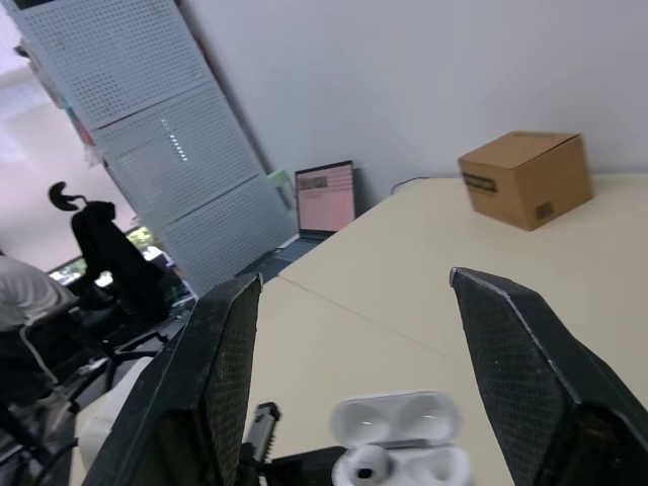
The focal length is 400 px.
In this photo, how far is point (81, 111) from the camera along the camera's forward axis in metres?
1.214

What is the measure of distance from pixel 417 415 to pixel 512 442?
8.6 centimetres

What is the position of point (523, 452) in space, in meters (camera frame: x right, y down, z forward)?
(0.036, 0.037, 0.070)

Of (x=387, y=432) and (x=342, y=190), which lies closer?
(x=387, y=432)

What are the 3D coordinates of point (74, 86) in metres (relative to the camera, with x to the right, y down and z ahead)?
(-0.761, -0.481, 1.196)

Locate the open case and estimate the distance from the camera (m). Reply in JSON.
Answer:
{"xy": [400, 455], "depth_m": 0.155}

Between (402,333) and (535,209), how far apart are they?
24.6 cm

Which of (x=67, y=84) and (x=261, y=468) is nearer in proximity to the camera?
(x=261, y=468)

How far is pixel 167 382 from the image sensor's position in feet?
0.204

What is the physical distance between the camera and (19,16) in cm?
111.7

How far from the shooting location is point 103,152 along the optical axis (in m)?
1.256

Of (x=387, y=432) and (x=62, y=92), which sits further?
(x=62, y=92)

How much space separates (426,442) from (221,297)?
0.374ft

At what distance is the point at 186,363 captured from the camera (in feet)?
0.211

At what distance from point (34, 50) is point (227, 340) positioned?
1.474m

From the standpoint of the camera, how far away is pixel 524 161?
501 mm

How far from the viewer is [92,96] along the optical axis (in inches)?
48.03

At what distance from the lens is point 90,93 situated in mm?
1216
